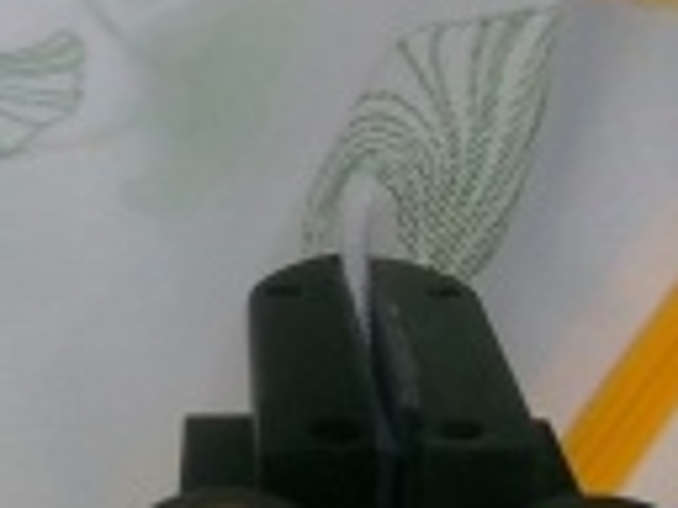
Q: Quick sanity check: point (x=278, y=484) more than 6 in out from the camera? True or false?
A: False
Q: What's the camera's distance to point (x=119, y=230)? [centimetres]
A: 17.7 cm
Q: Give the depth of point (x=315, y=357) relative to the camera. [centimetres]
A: 10.1 cm
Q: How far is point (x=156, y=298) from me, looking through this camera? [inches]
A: 6.7 in
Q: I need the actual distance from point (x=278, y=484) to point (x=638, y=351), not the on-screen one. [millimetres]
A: 91 mm
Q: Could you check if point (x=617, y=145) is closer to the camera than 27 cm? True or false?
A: True
